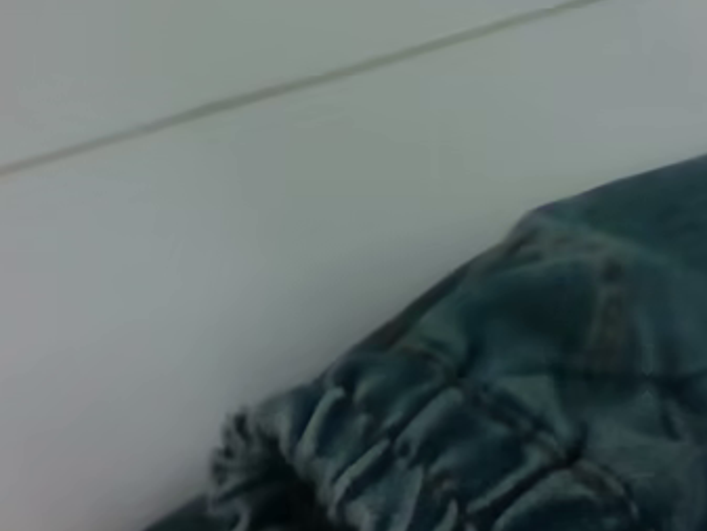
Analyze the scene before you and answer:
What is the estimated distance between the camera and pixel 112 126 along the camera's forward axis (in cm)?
35.7

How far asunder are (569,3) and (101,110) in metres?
0.155

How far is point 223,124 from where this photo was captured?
361mm

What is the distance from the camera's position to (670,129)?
0.374 meters

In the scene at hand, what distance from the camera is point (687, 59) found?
39.7 cm

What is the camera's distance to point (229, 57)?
0.379 meters

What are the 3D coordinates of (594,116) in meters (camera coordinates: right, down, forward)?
(0.070, -0.043, 0.375)

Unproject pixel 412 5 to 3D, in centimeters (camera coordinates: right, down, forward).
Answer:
(1.9, -8.3, 40.4)

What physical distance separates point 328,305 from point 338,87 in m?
0.083

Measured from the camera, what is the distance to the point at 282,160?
352 millimetres

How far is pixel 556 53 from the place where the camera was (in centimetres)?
39.4

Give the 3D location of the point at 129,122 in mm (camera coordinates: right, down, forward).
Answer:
(-64, -41, 359)

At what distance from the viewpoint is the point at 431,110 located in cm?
37.0

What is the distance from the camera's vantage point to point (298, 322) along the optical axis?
316 mm

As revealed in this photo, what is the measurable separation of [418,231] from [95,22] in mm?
127
